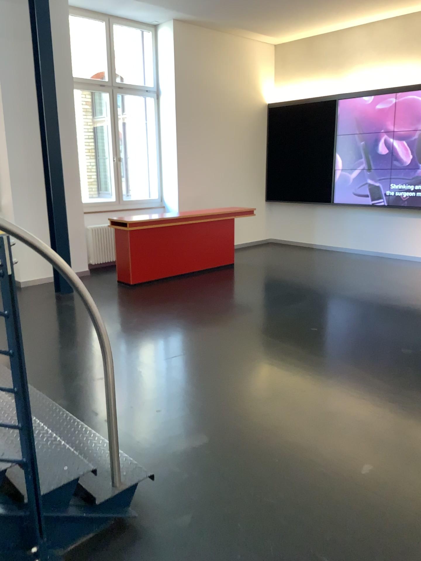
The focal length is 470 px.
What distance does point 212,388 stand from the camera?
135 inches

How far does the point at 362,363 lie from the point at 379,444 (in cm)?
118

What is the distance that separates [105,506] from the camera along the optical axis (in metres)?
2.04

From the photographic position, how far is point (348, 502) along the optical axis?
2242 mm

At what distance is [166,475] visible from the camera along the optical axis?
2439mm

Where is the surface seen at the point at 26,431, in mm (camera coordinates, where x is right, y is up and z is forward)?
(-636, -547, 1625)

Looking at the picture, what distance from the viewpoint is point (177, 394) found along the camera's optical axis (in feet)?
10.9

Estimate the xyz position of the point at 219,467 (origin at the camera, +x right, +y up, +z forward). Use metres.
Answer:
(0.05, -1.03, 2.50)

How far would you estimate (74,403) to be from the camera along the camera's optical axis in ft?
10.0

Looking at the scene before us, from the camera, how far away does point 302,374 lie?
11.9 feet

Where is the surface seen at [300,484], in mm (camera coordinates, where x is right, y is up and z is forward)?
(459, -1063, 2369)

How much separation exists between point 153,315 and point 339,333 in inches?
74.2

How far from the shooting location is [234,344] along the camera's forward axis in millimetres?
4238

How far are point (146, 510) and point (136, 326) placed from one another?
2520 mm

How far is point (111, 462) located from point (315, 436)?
50.5 inches

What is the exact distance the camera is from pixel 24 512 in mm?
1777

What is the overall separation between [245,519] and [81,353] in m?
2.47
